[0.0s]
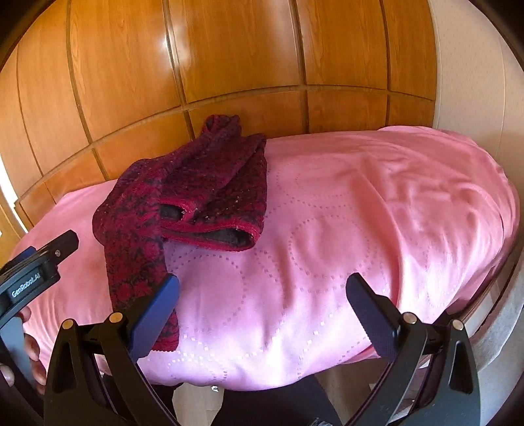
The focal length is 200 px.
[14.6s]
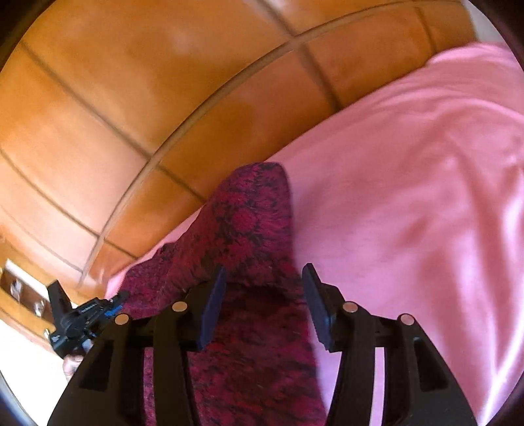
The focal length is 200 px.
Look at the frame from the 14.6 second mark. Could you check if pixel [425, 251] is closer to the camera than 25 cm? Yes
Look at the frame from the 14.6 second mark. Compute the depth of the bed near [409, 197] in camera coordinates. 14.0 cm
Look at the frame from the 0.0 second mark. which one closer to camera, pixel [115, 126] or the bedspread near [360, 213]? The bedspread near [360, 213]
